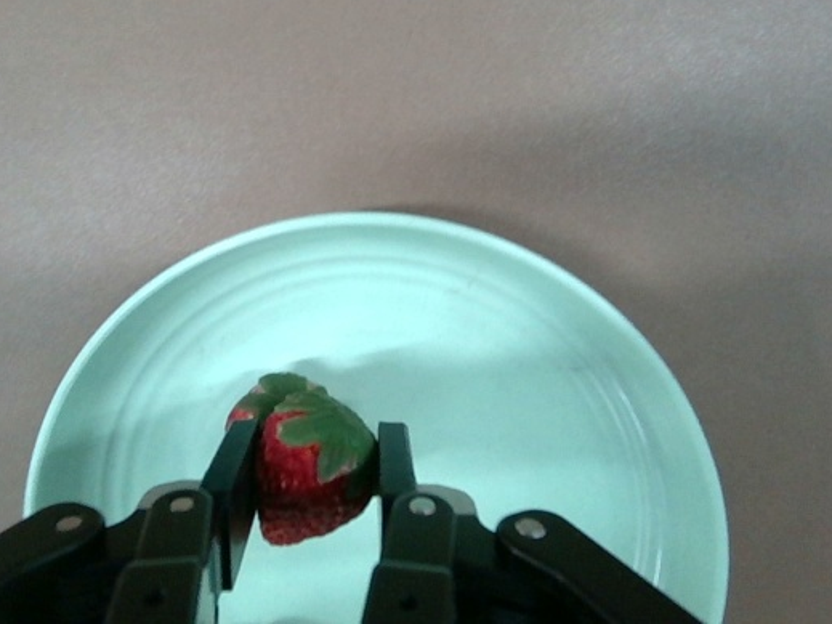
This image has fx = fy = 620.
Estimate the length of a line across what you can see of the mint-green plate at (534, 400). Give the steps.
True size ≈ 16.7 cm
Opposite edges: (88, 343), (706, 442)
Size in the image = √((706 − 88)² + (442 − 343)²) = 626 px
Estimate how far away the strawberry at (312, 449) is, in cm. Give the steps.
True size ≈ 2.7 cm
Opposite edges: (255, 467), (369, 432)
Size in the image = √((369 − 255)² + (467 − 432)²) = 119 px
Distance from the camera = focal length × true size / size in the image = 620 × 2.7 / 119 = 14.1 cm
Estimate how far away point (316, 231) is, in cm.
16.8
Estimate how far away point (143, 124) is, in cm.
19.0
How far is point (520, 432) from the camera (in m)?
0.19
